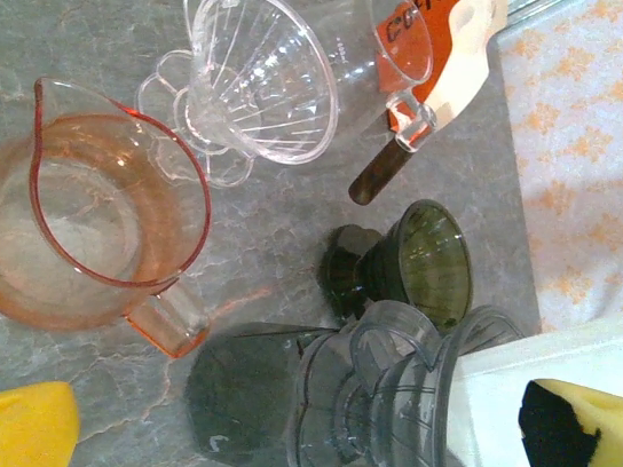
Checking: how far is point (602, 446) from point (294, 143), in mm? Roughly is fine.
234
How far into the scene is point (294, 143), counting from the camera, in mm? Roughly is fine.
280
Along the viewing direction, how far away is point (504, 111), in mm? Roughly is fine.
754
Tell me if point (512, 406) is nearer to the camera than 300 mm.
Yes
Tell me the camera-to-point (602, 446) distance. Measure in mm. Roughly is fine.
71
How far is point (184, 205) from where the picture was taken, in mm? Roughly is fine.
232
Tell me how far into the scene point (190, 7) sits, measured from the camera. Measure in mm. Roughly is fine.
327
